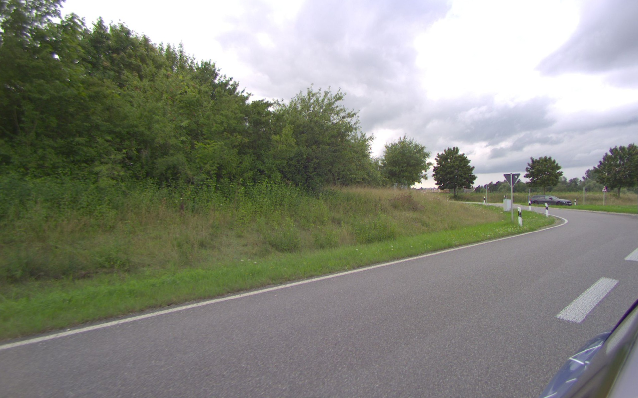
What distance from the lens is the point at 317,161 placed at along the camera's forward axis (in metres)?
16.6

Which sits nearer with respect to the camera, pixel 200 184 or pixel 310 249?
pixel 310 249

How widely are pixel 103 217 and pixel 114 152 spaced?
3586mm

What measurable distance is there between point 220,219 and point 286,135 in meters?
4.84

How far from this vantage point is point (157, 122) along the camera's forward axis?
11833mm

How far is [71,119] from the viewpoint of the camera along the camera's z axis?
421 inches

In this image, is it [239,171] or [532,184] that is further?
[532,184]

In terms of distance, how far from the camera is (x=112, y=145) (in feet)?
37.1

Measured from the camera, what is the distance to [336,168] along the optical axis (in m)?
17.2

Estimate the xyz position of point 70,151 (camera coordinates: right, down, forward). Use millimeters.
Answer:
(-8030, -1388, 10840)

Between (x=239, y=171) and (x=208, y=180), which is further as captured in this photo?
(x=239, y=171)

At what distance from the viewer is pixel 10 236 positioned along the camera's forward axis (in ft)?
21.6

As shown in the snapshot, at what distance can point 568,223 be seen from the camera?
18.7 metres

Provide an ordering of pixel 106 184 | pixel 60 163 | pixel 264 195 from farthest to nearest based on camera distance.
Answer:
pixel 264 195 → pixel 60 163 → pixel 106 184

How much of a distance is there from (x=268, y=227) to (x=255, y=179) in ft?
14.0

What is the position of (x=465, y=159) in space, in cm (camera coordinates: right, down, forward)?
(3150, -722, 6885)

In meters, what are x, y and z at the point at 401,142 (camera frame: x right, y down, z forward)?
(9.43, -5.52, 35.99)

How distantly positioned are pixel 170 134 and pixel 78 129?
3.29 meters

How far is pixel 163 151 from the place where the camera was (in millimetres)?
12108

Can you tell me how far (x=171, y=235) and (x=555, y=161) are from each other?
7095 cm

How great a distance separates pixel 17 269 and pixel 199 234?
395 centimetres

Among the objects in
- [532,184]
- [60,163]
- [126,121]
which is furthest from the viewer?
[532,184]

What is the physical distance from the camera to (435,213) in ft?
64.9
